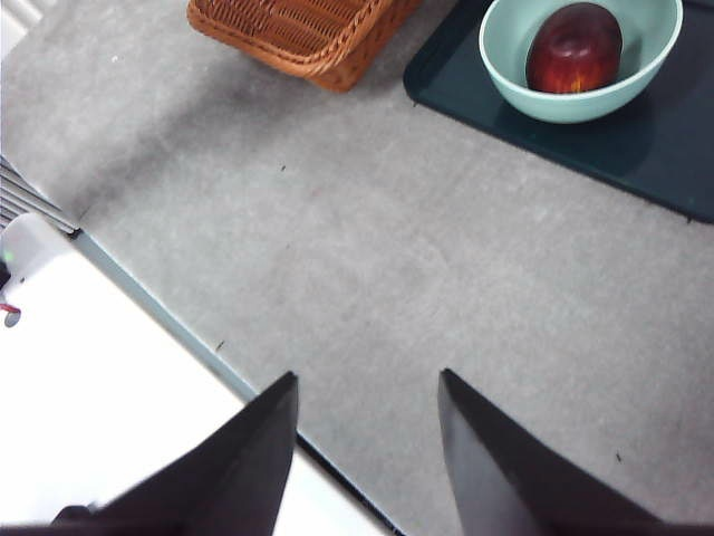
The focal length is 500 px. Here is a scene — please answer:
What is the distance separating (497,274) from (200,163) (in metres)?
0.289

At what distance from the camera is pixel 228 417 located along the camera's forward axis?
0.357m

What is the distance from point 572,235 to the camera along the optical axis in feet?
1.075

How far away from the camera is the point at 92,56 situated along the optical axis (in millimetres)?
586

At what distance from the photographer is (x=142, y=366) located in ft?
1.299

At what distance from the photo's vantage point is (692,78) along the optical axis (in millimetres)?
340

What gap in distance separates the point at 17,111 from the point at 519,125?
57.5cm

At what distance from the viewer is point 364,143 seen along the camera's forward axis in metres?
0.411

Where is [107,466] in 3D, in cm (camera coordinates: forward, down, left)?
(37.0, 14.6, 18.9)

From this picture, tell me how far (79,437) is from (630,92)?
1.490 feet

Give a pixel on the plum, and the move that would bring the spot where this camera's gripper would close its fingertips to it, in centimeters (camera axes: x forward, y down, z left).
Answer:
(575, 47), offset (18.8, -16.5, -12.8)

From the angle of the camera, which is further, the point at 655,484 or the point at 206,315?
the point at 206,315

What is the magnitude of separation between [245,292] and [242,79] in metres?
0.224

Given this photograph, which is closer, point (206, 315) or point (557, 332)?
point (557, 332)

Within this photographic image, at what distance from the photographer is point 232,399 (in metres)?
0.362

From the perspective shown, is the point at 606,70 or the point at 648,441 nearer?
the point at 648,441

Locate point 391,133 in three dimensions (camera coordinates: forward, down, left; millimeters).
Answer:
(406, -108, -20)

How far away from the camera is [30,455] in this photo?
15.62 inches
